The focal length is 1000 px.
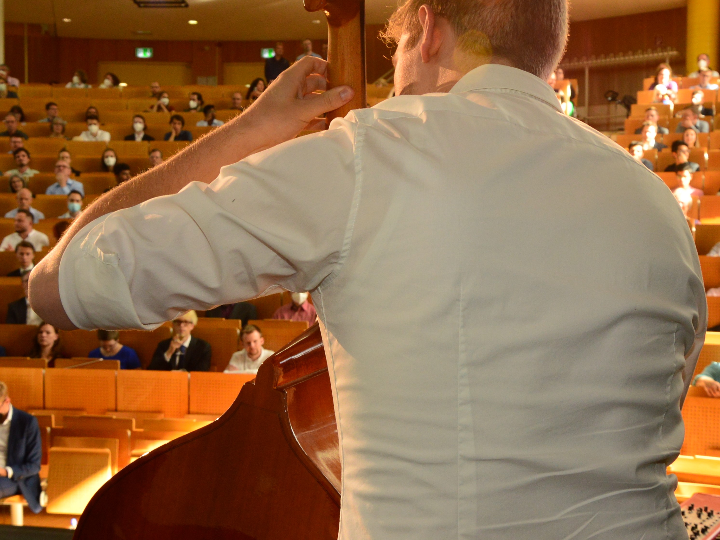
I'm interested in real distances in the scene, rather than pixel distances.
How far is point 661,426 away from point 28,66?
19.3m

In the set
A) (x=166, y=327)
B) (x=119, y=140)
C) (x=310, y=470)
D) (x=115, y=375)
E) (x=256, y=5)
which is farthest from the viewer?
(x=256, y=5)

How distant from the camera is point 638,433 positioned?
0.82 metres

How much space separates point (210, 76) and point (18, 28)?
3495 millimetres

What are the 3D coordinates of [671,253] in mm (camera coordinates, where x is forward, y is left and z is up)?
(849, -265, 13)

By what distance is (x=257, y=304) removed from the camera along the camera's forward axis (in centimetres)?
777

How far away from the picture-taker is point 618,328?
811mm

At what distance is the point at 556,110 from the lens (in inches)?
35.3

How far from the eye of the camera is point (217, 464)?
44.1 inches

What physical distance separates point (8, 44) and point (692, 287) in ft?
63.7

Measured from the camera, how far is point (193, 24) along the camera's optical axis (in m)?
17.2

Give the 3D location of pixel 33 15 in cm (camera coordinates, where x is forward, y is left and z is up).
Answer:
(1683, 530, 412)

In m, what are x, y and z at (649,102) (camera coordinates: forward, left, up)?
(12.20, -3.51, 2.02)

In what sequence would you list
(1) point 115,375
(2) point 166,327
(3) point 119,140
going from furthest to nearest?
(3) point 119,140
(2) point 166,327
(1) point 115,375

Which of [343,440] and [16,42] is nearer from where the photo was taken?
[343,440]

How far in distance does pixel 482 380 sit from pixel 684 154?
8.96 metres

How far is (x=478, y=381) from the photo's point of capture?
0.78 m

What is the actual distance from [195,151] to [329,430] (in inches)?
13.1

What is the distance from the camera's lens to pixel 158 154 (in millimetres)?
9099

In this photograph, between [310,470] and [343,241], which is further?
[310,470]

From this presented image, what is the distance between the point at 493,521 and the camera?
77 centimetres

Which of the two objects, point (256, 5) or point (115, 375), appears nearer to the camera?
point (115, 375)

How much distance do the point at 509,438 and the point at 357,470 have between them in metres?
0.14
